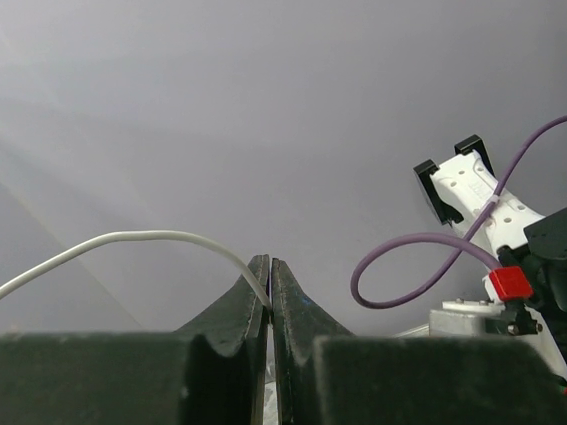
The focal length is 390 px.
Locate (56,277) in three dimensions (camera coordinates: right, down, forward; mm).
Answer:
(-486, 139, 819)

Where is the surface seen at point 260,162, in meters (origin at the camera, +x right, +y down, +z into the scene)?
(-0.043, -0.094, 0.741)

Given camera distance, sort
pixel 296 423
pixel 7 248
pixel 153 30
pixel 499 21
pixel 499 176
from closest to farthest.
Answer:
1. pixel 296 423
2. pixel 499 21
3. pixel 153 30
4. pixel 499 176
5. pixel 7 248

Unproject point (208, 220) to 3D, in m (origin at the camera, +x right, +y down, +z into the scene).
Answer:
(-0.154, 0.017, 0.804)

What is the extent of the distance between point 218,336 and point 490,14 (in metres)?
0.709

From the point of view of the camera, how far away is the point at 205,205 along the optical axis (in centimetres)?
79.0

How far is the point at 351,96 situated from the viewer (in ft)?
2.219

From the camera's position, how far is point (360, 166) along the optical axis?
0.726 meters

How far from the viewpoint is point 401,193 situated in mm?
738

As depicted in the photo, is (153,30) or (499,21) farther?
(153,30)

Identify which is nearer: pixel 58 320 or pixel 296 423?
pixel 296 423

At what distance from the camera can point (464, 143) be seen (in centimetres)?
53.1

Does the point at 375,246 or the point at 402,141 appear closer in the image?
the point at 402,141

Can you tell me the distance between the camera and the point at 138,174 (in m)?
0.775

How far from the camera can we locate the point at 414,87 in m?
0.661

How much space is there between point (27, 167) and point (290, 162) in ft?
1.785

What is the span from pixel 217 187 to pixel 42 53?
393 millimetres

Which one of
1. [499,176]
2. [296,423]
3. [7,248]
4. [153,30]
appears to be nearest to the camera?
[296,423]

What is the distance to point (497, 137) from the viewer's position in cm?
68.0

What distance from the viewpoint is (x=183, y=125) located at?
0.725 m

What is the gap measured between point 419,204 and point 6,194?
33.12 inches

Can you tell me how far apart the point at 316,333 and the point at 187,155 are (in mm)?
710

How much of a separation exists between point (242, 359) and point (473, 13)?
0.718m
